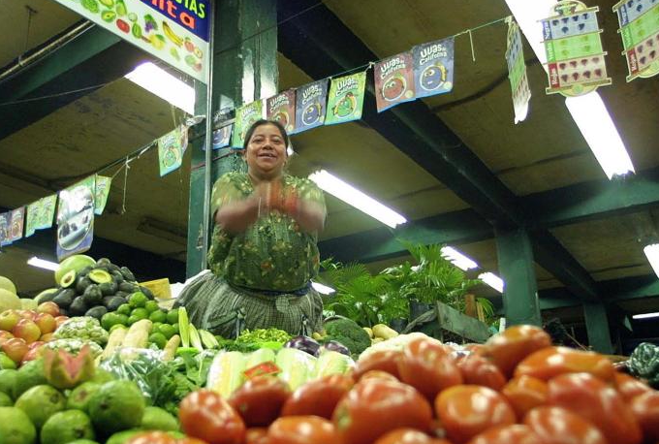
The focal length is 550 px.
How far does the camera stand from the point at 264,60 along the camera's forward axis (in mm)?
5722

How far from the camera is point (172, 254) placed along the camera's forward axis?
14.6 metres

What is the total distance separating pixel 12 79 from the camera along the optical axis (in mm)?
7196

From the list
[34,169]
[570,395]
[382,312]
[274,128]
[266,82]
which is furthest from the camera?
[34,169]

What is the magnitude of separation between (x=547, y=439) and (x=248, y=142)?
3088mm

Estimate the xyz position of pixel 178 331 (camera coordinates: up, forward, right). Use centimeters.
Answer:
(-77, 383, -107)

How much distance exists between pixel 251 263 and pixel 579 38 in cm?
273

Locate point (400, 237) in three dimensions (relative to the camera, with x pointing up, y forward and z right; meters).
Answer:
(-0.35, 12.59, 1.58)

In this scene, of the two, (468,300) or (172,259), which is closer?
(468,300)

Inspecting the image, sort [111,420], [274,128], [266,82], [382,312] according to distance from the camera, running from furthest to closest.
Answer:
[382,312] > [266,82] > [274,128] > [111,420]

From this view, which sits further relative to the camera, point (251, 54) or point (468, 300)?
point (468, 300)

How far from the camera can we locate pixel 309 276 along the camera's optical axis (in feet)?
12.7

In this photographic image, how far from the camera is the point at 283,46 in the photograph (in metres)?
6.75

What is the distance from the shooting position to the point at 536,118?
28.4ft

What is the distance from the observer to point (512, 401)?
1045 millimetres

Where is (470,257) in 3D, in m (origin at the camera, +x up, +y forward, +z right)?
(-0.96, 15.09, 3.74)

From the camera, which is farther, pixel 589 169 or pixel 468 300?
pixel 589 169

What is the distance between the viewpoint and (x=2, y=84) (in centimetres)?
732

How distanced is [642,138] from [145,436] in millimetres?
9863

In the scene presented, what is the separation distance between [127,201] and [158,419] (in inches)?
409

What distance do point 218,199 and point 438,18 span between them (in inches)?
171

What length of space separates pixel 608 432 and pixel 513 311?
10.7 meters

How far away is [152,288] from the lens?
5846 millimetres
